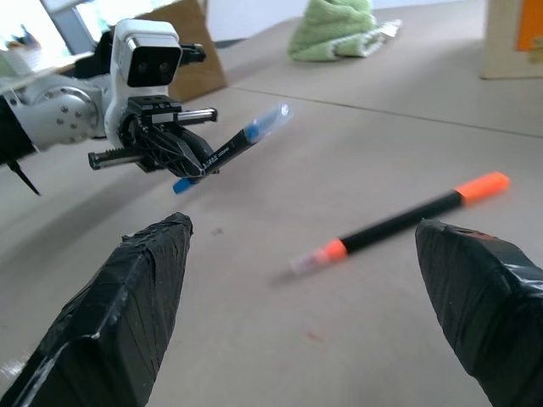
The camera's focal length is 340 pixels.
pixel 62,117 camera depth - 0.296m.
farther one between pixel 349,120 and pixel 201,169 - Pixel 349,120.
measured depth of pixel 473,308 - 0.070m.
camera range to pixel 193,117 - 0.303m.
